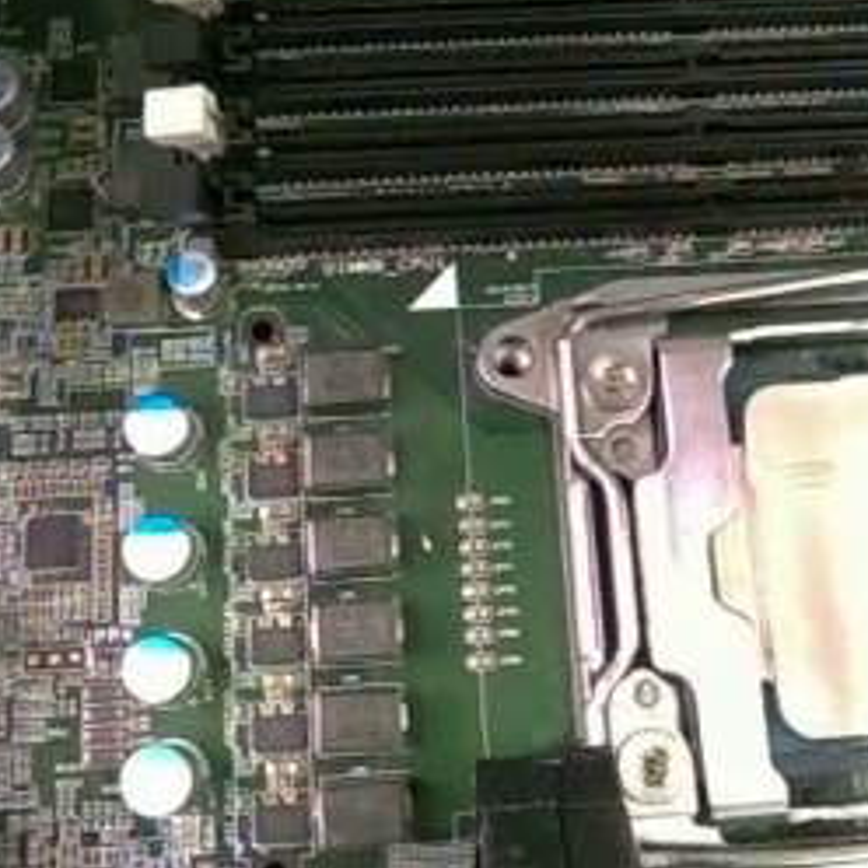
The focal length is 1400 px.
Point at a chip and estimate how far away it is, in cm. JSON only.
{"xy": [341, 376], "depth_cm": 17.3}
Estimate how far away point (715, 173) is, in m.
0.190
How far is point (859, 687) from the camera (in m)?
0.163
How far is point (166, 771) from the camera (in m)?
0.157
